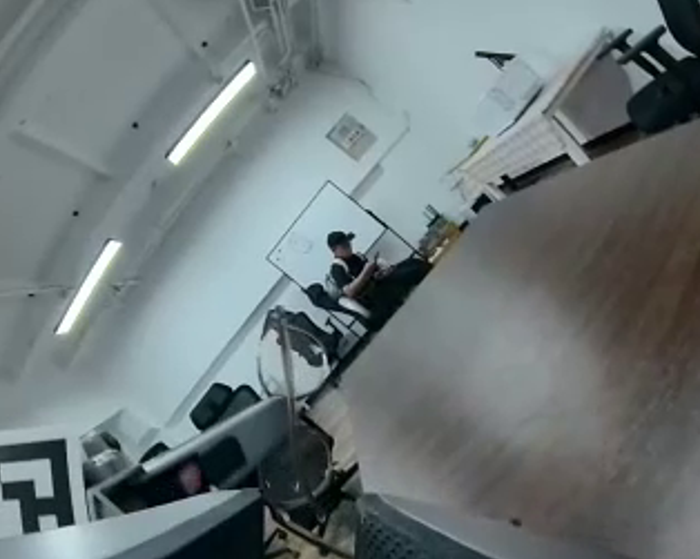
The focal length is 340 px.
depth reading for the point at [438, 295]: 0.95 meters
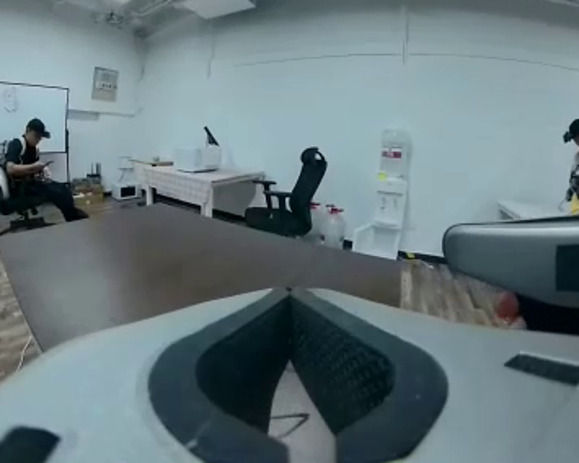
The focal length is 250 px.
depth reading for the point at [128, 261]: 0.68 meters
